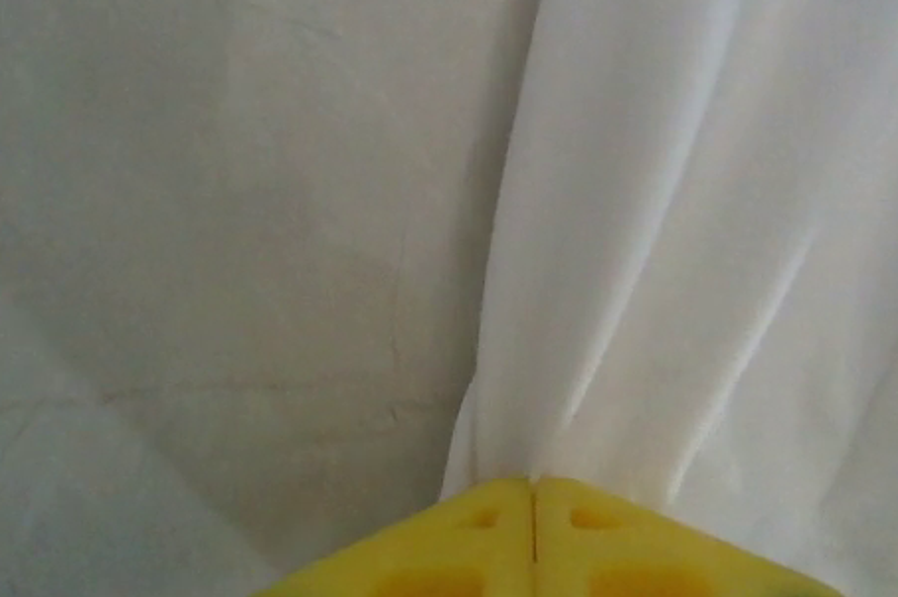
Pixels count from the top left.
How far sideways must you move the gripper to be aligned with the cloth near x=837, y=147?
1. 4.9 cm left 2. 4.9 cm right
2. 4.9 cm right
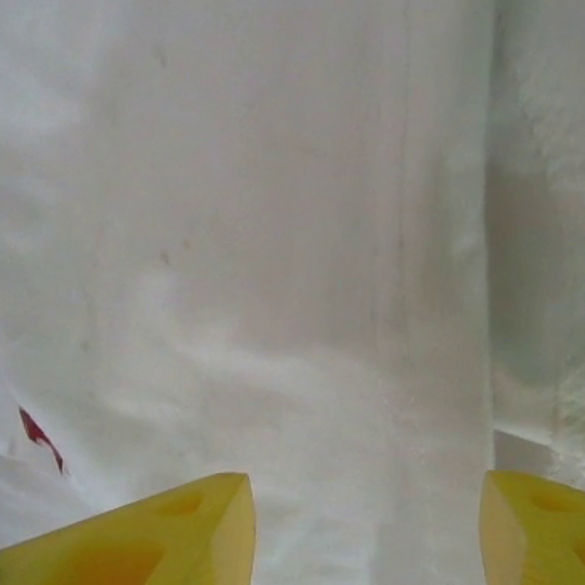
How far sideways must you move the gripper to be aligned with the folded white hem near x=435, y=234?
1.2 cm right
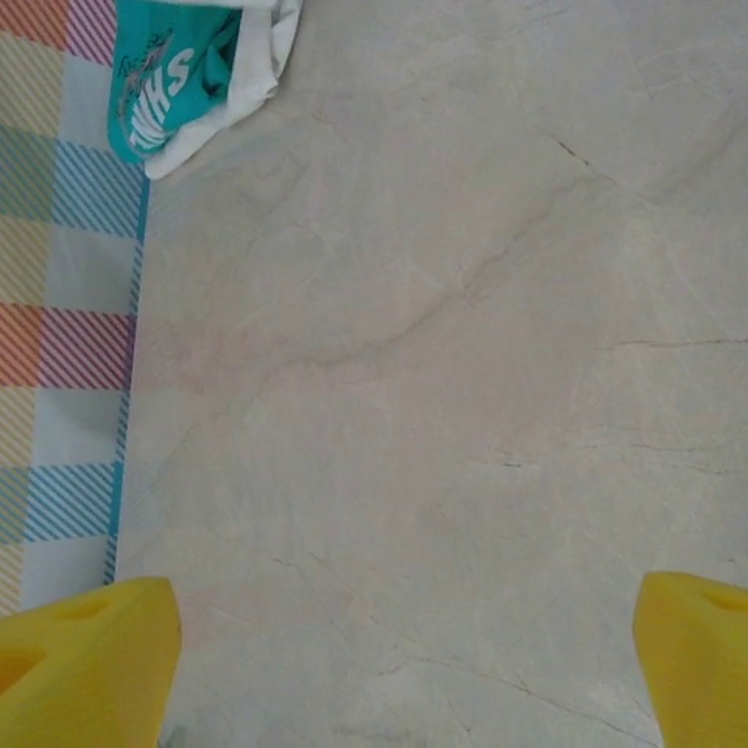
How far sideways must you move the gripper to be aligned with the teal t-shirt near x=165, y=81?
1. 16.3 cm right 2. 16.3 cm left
2. 16.3 cm left
